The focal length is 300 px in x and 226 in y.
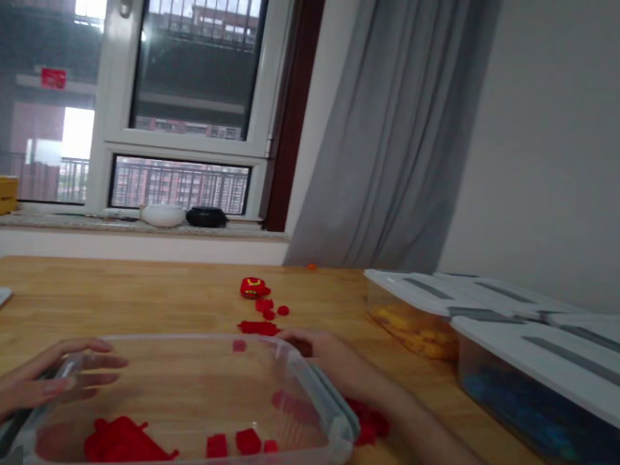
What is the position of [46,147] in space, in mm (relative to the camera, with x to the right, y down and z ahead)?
(-6606, -2818, 5799)

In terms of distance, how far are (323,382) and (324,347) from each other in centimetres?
6.5

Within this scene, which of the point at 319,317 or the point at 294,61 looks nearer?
the point at 319,317

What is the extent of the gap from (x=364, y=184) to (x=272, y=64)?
25.92 inches

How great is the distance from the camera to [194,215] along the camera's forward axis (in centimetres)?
90.5

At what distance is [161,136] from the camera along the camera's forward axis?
877 mm

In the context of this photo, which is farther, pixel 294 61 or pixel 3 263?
pixel 294 61

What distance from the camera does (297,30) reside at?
3.009 ft

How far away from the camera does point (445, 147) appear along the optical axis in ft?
3.572

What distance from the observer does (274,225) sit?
1017 millimetres

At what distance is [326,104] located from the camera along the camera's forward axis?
0.928m

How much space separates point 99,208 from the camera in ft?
2.771

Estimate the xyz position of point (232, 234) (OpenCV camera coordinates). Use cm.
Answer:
(-25.4, 1.1, 96.8)

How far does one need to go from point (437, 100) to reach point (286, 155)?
0.515 meters

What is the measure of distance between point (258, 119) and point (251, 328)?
890 mm

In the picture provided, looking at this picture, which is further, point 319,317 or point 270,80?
point 270,80

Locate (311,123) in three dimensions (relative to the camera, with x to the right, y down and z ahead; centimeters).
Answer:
(0.8, -47.4, 95.7)

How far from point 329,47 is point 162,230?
93.8 centimetres

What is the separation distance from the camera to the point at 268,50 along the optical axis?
950 millimetres

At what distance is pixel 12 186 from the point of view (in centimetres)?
68.0

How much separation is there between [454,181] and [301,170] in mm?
516
